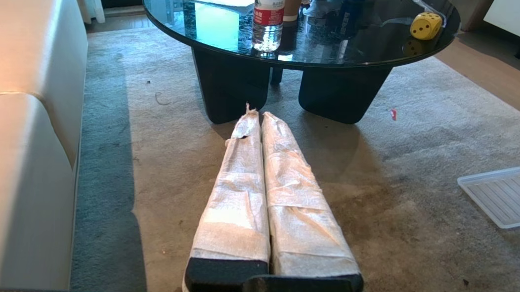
> 3 centimetres: is the yellow die wider than that? Answer yes or no.
yes
> For this image, determine the depth of the flat ribbed lid. No need to be exact. Don't use digits.
ninety-eight centimetres
> Estimate the real-world distance between the flat ribbed lid and the yellow die. No need to be exact. Don't use digits.
sixty-two centimetres
